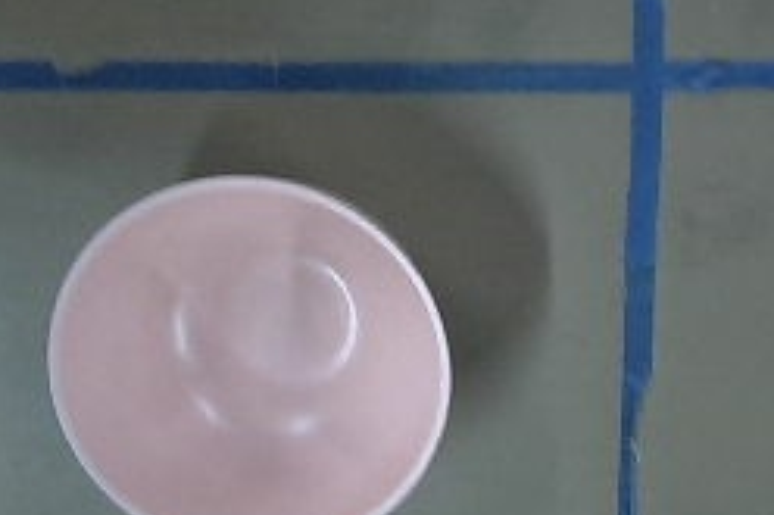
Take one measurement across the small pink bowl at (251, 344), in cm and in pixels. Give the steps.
Physical size ≈ 12.1 cm
Edges: (51, 368), (447, 368)
Size in pixels = 447 - 51 = 396 px
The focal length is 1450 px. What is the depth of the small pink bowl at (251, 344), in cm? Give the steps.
Depth = focal length × physical size / size in pixels = 1450 × 12.1 / 396 = 44.3 cm
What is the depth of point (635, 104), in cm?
46.3
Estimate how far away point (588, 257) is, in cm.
47.7
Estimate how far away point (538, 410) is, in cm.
49.2
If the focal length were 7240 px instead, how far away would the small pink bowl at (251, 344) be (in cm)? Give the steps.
Depth = focal length × physical size / size in pixels = 7240 × 12.1 / 396 = 221.2 cm
